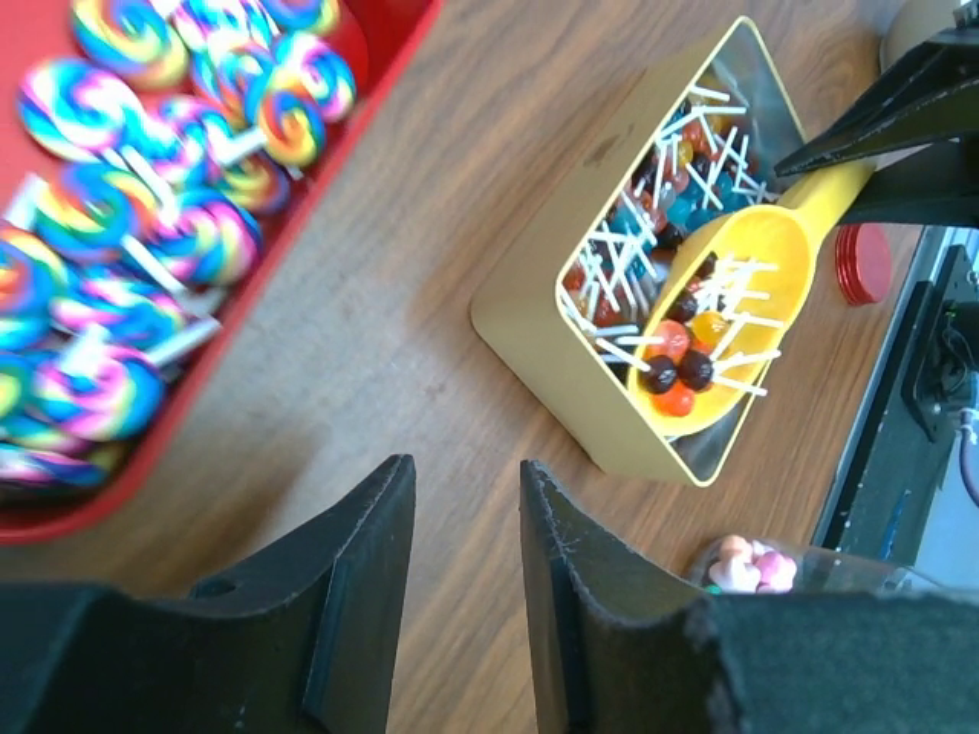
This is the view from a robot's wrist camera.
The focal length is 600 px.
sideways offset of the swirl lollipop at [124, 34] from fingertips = 9.2 cm left
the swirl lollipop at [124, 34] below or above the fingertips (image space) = Above
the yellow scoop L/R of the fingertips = Right
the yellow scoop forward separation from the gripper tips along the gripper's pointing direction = 14.1 cm
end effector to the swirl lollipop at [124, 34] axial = 9.3 cm
